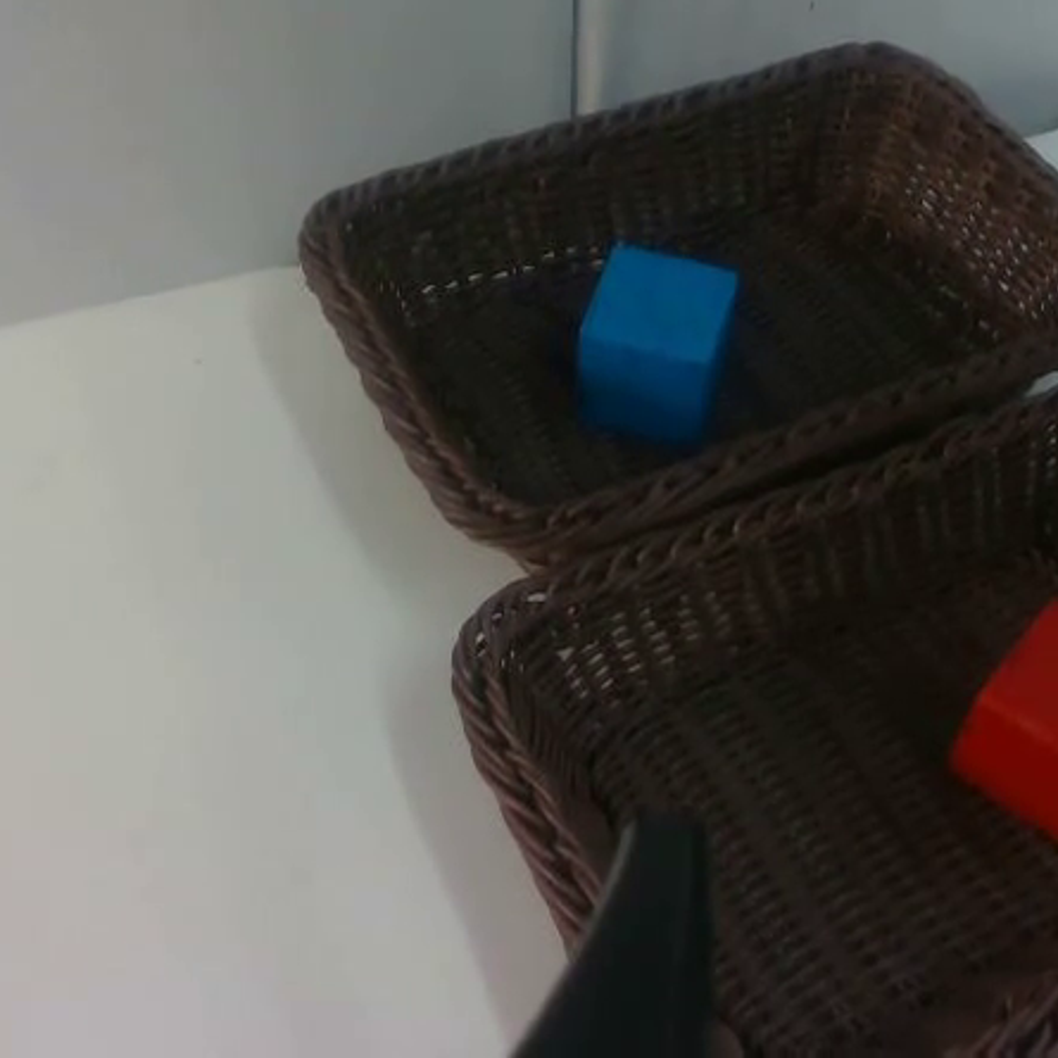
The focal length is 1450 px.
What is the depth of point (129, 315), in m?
0.618
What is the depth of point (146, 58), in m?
0.543
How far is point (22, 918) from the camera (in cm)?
45.3
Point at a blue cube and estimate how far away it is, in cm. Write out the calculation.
Position in the image: (659, 310)
Opposite edges: (631, 433), (671, 257)
Apparent size = sqrt((671 - 631)^2 + (433 - 257)^2) = 180 px
Real size ≈ 6.8 cm
Distance from the camera = focal length * real size / apparent size = 1450 * 6.8 / 180 = 54.8 cm
